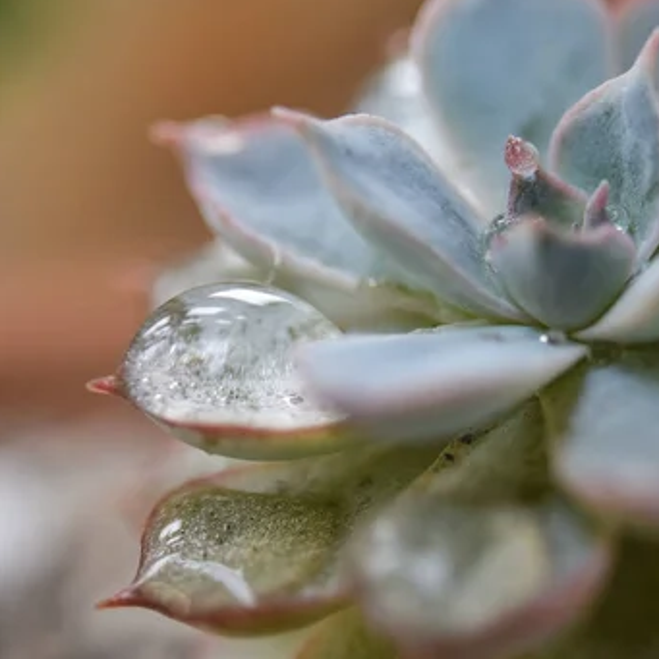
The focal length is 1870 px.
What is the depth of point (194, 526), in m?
0.087
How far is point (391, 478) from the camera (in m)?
0.087
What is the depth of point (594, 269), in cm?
8.2
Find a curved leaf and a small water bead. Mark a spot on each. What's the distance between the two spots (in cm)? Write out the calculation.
Curved leaf: pixel (263, 542), depth ≈ 8.4 cm
Small water bead: pixel (227, 358), depth ≈ 8.6 cm
Difference in the image plane ≈ 0.8 cm
Depth difference = 8.6 - 8.4 = 0.2 cm
Distance = √(difference in the image plane² + depth difference²) = √(0.8² + 0.2²) = 0.8 cm
